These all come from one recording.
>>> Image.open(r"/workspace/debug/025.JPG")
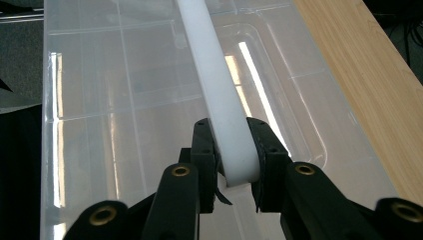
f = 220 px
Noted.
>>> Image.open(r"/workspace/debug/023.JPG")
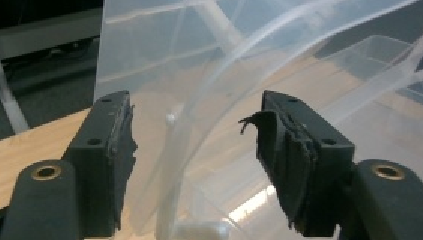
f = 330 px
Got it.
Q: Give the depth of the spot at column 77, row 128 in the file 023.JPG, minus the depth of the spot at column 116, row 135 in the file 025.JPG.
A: 18.7 centimetres
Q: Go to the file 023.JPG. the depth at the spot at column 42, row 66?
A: 195.0 centimetres
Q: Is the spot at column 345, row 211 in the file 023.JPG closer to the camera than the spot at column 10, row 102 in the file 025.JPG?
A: Yes
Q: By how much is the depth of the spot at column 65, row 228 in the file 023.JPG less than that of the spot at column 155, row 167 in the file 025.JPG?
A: 23.1 centimetres
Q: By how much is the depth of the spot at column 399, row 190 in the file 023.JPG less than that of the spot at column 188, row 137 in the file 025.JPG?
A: 23.5 centimetres
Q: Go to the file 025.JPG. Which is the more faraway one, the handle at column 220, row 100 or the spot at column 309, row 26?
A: The spot at column 309, row 26
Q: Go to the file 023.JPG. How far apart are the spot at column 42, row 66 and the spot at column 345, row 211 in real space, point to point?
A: 219.9 centimetres
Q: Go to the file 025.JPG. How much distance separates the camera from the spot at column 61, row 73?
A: 32.1 centimetres
